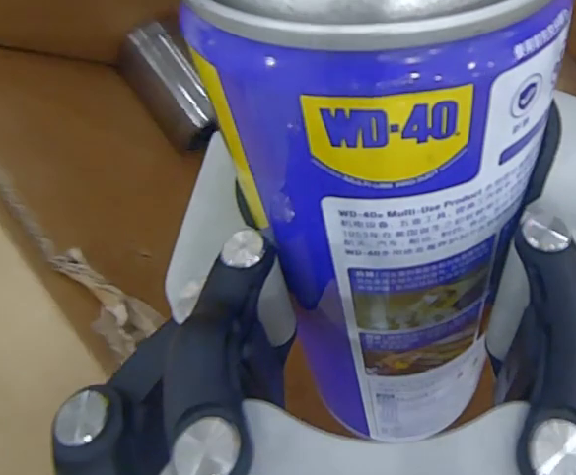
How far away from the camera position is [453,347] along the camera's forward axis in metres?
0.112

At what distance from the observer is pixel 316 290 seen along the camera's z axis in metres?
0.100

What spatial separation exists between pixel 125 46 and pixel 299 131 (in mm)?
251

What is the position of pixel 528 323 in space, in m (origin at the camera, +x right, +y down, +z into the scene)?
(0.041, 0.016, 0.081)

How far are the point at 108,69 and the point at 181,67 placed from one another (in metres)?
0.047

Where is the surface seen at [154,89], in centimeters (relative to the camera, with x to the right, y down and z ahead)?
(-7.8, -8.4, 27.6)

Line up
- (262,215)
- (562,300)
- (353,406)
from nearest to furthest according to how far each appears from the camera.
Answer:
(562,300)
(262,215)
(353,406)

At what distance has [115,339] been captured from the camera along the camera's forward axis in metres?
0.196

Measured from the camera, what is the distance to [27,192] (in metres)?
0.201

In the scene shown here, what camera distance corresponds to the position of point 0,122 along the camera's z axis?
0.689 feet

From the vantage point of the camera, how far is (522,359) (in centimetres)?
8.1

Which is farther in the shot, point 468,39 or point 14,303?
point 14,303

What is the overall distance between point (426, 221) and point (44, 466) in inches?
7.15

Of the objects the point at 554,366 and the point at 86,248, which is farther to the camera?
the point at 86,248

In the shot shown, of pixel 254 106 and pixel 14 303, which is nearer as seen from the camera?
pixel 254 106

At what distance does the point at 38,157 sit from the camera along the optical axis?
21.5 cm

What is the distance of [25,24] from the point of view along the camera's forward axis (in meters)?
0.229

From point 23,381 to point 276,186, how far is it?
156 mm

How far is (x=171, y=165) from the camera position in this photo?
0.286 m

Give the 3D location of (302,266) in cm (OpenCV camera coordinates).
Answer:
(0.2, 0.5, 9.6)

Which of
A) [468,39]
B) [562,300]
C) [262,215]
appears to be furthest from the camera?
[262,215]

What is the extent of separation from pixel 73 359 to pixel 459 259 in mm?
150

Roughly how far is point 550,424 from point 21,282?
0.594ft
